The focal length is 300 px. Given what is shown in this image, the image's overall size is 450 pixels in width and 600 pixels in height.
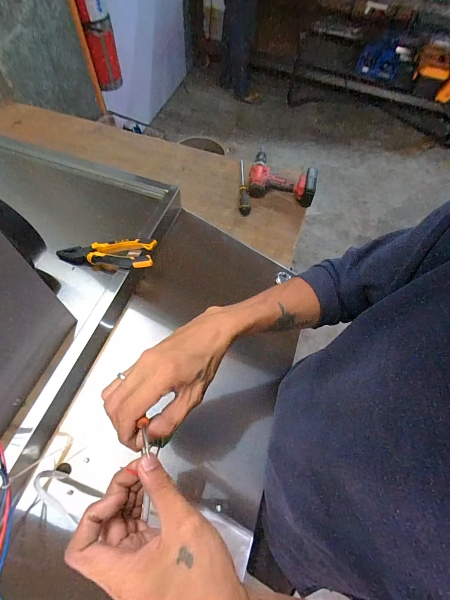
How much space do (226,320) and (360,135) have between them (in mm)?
2500

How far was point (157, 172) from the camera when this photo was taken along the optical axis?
0.976 metres

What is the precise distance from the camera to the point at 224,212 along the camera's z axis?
893 mm

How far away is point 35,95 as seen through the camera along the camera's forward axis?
3.836 feet

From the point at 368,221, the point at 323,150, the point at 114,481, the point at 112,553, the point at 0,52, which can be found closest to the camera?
the point at 112,553

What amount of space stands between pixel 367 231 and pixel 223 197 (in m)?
1.392

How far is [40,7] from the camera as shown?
3.394 ft

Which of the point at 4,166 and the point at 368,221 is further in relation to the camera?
the point at 368,221

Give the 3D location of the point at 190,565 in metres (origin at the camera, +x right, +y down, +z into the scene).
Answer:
(-0.025, 0.196, 0.222)

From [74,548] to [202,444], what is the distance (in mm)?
447

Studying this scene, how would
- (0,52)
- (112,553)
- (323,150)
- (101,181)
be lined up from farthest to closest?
(323,150)
(0,52)
(101,181)
(112,553)

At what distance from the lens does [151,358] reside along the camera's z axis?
0.920ft

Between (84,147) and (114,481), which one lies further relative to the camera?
(84,147)

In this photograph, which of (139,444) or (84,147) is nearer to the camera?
(139,444)

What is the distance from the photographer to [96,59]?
1.464 meters

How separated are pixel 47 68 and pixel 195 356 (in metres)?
1.443

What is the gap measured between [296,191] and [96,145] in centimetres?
67.0

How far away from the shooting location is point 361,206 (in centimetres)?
195.9

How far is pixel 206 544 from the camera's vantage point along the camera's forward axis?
0.229 m

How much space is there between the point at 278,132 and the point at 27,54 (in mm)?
1780

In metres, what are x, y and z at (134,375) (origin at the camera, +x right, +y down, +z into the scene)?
(-0.083, 0.070, 0.277)

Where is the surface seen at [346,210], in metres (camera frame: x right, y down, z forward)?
(0.781, -0.575, 1.924)

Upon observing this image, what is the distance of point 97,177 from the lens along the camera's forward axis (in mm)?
596
